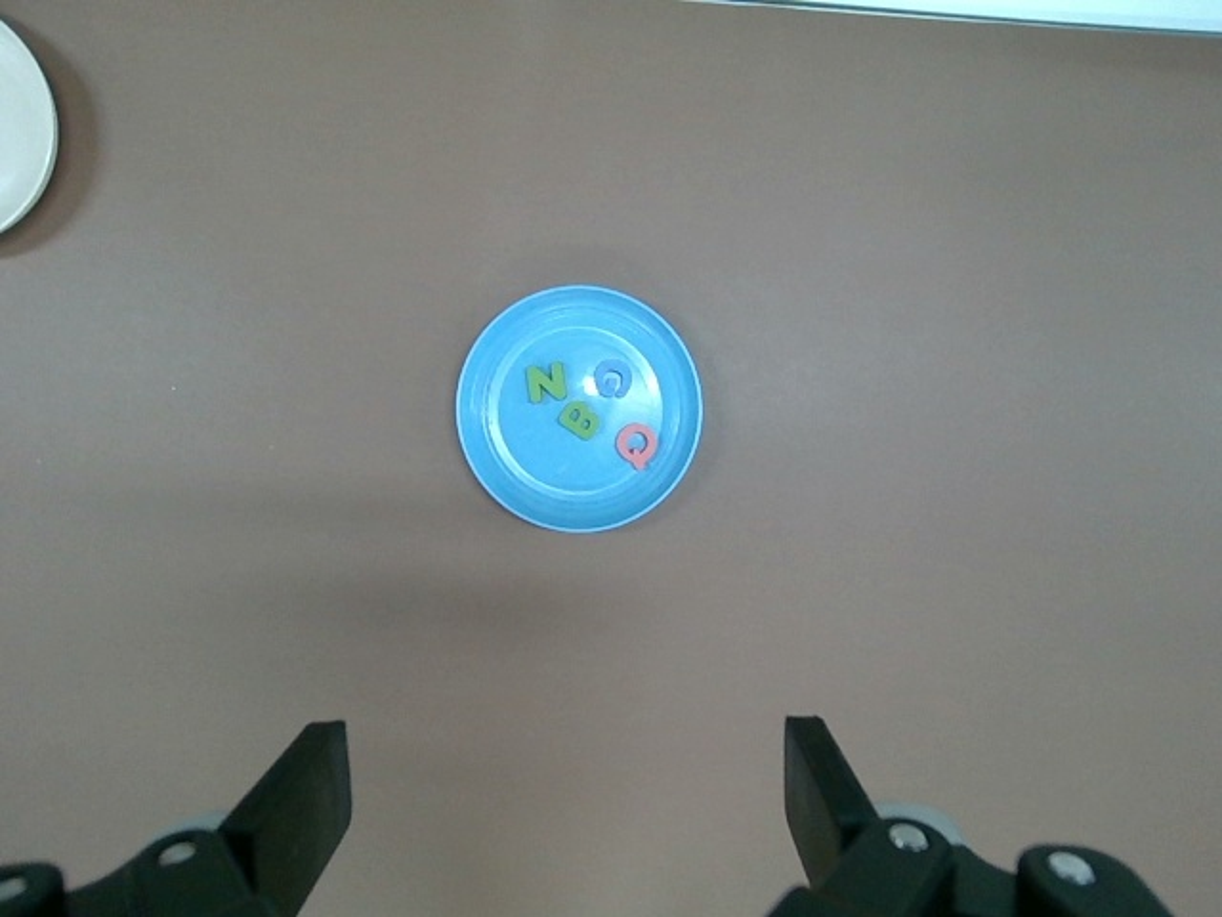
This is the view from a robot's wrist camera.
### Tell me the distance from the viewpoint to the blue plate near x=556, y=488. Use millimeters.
615

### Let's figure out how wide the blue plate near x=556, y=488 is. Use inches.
7.9

